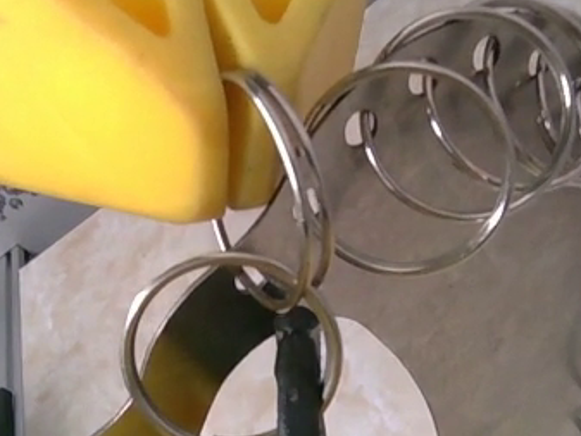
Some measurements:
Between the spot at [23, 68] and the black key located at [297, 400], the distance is 4.5 cm.
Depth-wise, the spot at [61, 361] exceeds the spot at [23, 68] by 53.4 cm.
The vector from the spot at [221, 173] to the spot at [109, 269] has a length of 61.3 cm.
